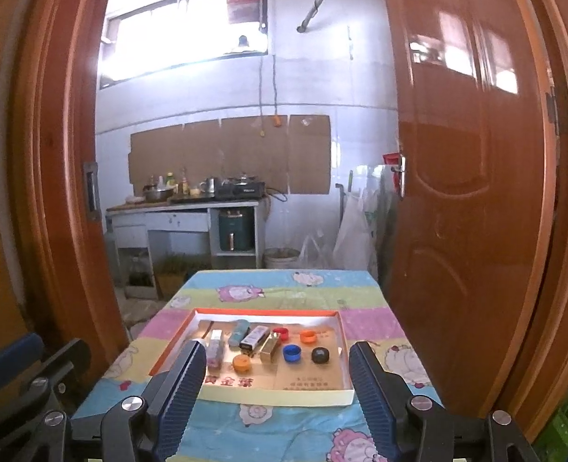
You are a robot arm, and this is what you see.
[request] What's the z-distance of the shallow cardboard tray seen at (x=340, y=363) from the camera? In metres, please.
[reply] 0.424 metres
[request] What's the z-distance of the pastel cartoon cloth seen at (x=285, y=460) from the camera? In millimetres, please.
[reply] 249 millimetres
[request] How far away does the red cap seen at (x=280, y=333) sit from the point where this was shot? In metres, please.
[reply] 0.509 metres
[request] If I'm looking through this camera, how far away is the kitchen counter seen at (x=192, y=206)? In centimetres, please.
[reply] 186.1 centimetres
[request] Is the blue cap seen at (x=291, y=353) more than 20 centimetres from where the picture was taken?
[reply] Yes
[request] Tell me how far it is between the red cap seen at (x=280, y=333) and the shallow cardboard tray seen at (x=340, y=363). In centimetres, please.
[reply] 13.3 centimetres
